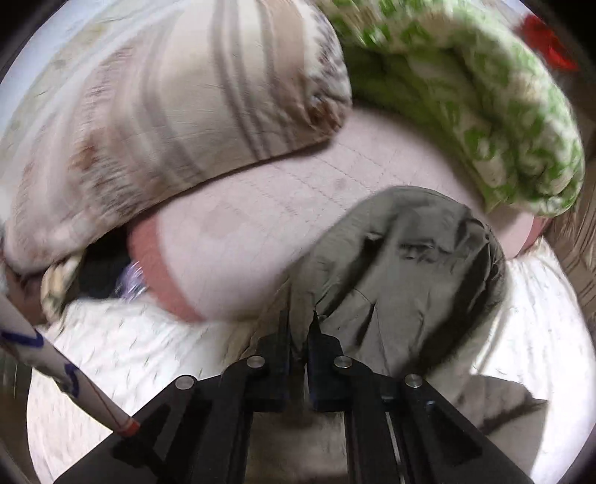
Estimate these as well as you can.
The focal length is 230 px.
Between point (221, 146) and point (155, 379), the one closer to the camera is point (221, 146).
Straight-line distance, point (172, 242) to point (221, 146): 14.5 centimetres.
The estimated depth of point (172, 242) from the camera is 26.6 centimetres.
As for point (225, 142) and point (275, 193), the farther away is point (275, 193).
In this image, the depth of point (102, 279) is roughly 34.1 centimetres.
